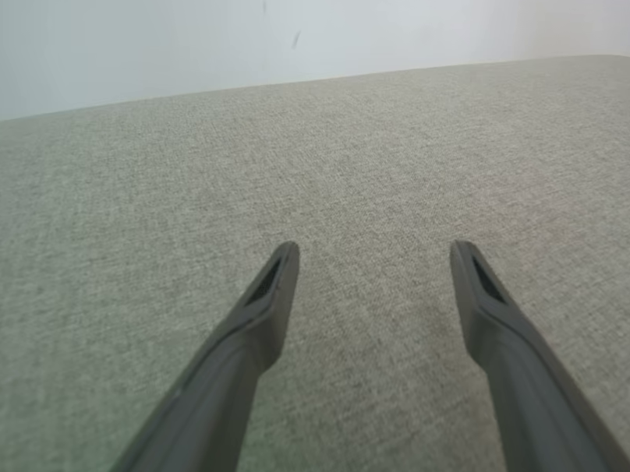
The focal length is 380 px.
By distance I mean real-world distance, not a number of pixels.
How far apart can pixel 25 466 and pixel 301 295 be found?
7.0cm

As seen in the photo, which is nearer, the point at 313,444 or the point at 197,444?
the point at 197,444

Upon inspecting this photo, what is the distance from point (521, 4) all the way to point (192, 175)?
1.964ft

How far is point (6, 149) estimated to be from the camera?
204 millimetres

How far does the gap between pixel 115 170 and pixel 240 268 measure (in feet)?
0.30

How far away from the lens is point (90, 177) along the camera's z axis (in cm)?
17.3

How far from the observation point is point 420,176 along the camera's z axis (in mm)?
162

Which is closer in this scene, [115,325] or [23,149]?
[115,325]

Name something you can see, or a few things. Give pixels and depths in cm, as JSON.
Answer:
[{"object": "cushion", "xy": [104, 219], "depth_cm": 14.8}]

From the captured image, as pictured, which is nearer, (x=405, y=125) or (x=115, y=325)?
(x=115, y=325)

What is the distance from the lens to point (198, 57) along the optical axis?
1.407ft

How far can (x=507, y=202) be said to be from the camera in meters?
0.15

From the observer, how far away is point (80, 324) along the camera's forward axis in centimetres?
11.2

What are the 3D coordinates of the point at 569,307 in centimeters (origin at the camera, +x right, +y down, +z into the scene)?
(7.7, 2.2, 10.7)

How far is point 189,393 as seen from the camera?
0.07 metres

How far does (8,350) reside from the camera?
0.11 meters

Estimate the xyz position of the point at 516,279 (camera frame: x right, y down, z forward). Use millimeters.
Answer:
(64, 14, 116)

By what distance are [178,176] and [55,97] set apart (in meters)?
0.33
